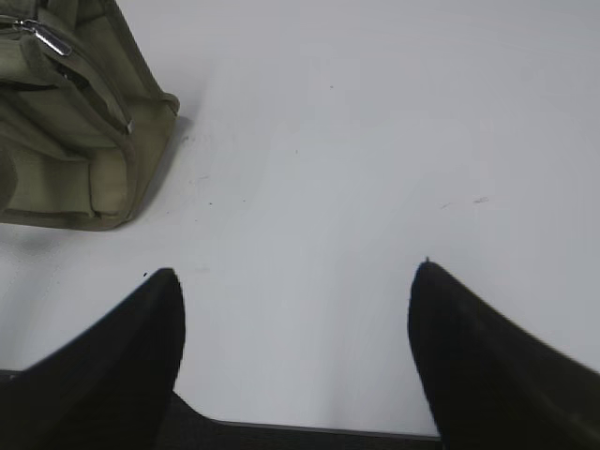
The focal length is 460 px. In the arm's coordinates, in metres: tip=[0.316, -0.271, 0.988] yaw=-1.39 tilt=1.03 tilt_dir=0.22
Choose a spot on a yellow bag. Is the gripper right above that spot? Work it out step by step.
Yellow bag: at (66, 122)
Where the gripper would land: (312, 435)
Offset right in the picture ≈ -0.181 m
Offset up in the picture ≈ 0.211 m
Picture right, in the arm's axes = (cos(yaw), sin(yaw)) = (cos(-1.39), sin(-1.39)) = (0.180, -0.984)
Picture up, in the arm's axes = (-sin(yaw), cos(yaw)) = (0.984, 0.180)
Move = offset right × picture right + offset up × picture up = -0.181 × (0.180, -0.984) + 0.211 × (0.984, 0.180) = (0.175, 0.216) m
New position = tip + move = (0.316, -0.271) + (0.175, 0.216) = (0.491, -0.055) m
Length of the move = √(0.175² + 0.216²) = 0.278 m
Lined up (within 0.02 m)? 0.278 ≥ 0.02, so no
